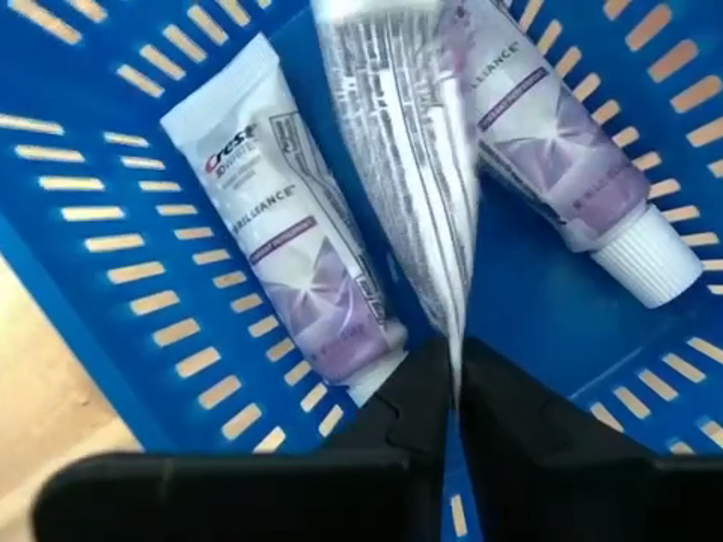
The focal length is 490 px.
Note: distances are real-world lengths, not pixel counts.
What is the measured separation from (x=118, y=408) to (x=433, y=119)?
0.237 ft

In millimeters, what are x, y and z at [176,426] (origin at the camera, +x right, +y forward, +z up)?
(-30, 82, -25)

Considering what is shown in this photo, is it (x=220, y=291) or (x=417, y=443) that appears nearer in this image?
(x=417, y=443)

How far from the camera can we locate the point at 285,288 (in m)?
0.110

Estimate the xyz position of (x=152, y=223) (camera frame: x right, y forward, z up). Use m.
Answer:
(-0.043, 0.107, 0.010)

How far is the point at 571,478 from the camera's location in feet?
0.148

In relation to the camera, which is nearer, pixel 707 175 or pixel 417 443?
pixel 417 443

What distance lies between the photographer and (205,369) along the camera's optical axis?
0.095 metres

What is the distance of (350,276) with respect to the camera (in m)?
0.104

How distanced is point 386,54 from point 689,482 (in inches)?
3.26

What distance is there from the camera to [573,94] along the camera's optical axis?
0.103m

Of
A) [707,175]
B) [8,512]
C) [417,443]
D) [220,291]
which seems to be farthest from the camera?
[8,512]

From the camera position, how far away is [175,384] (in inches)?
3.42

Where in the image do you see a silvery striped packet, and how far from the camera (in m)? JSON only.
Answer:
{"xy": [401, 167], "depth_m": 0.090}

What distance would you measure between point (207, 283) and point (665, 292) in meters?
0.099

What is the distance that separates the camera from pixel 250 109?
0.363 feet

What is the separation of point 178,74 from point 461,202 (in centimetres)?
7.7

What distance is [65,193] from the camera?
0.303ft
